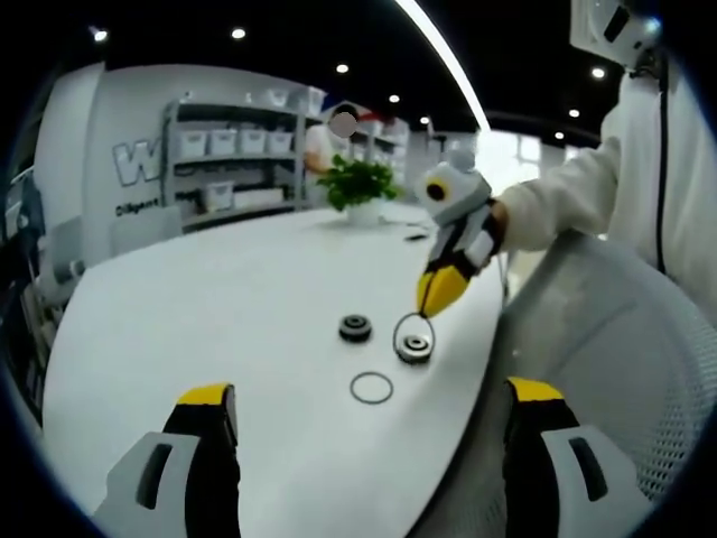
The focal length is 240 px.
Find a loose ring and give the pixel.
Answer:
(372, 389)

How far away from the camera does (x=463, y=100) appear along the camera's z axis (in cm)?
351.5

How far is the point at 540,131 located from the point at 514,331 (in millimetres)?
5527

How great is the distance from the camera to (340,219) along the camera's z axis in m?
1.188

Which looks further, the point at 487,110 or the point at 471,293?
the point at 487,110

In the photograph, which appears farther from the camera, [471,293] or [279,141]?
[279,141]

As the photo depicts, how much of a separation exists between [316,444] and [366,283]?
0.340 meters

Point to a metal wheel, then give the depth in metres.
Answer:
(415, 349), 0.264 metres

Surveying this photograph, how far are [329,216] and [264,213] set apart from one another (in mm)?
1958

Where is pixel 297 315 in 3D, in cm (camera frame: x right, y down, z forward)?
(-10.3, 6.1, 34.9)

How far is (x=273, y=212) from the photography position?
9.543ft

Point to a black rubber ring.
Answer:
(407, 328)

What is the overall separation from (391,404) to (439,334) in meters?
0.143

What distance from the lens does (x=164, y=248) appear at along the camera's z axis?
681 mm

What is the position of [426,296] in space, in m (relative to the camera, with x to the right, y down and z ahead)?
(0.057, 0.020, 0.218)

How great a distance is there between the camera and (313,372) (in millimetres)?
244

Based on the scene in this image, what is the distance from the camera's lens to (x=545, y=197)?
0.793 ft

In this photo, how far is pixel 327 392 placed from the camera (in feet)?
0.719

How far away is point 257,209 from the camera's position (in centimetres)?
235.0

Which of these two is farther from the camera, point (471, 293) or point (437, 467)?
point (471, 293)
